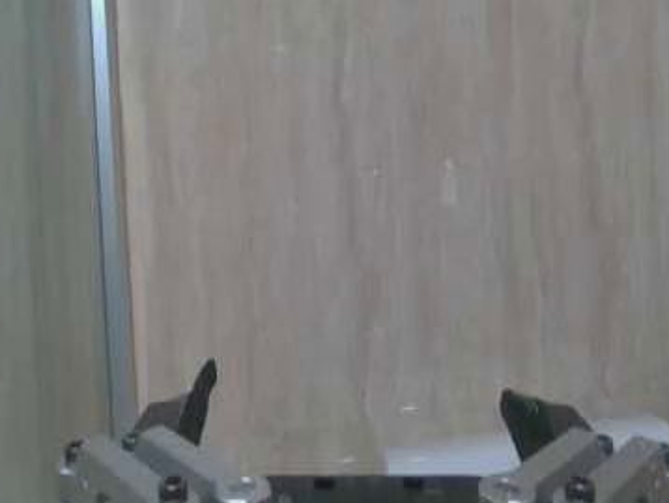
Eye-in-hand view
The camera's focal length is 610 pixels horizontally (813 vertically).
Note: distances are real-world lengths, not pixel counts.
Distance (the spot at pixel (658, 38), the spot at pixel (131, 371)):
95.8 centimetres
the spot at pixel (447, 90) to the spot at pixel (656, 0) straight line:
37.7 centimetres
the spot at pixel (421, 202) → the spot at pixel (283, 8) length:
33.1 centimetres
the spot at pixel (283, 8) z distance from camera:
98.8 centimetres
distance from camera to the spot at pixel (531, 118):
100.0 centimetres
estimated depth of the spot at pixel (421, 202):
99.4 centimetres
